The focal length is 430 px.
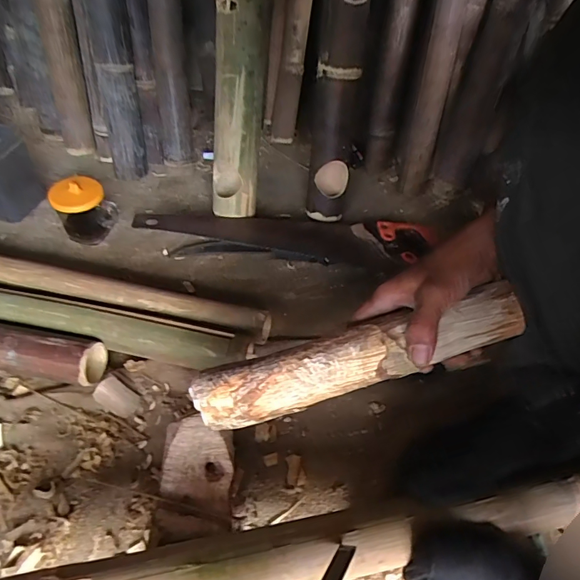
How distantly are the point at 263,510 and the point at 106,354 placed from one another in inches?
10.88

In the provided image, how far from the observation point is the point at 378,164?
86.3 centimetres

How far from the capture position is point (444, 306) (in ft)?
1.233

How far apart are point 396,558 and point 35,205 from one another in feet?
2.467

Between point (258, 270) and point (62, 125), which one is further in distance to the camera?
point (62, 125)

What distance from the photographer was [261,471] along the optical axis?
19.08 inches

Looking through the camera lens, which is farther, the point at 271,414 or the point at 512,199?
the point at 271,414

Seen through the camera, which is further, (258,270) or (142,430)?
(258,270)

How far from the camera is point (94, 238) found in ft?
2.326

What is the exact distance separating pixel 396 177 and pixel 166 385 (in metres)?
0.593

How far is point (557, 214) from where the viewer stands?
0.288m

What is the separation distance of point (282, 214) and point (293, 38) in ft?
1.175

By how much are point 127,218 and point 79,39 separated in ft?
1.027

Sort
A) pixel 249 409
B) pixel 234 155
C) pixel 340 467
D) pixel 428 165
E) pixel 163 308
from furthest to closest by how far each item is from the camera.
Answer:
1. pixel 428 165
2. pixel 234 155
3. pixel 163 308
4. pixel 340 467
5. pixel 249 409

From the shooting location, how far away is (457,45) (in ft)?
2.258

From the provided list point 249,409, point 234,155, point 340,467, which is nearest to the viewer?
point 249,409

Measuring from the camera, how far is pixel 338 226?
733 mm

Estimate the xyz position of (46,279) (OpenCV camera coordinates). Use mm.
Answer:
(-339, -15, 598)

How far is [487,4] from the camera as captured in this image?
0.676 meters

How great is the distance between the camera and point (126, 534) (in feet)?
1.451

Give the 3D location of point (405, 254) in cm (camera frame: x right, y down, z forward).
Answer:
(18.1, -5.5, 67.2)

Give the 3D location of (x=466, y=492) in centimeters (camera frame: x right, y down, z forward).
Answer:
(16.8, 19.3, 41.1)

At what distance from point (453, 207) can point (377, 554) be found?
61.3 cm
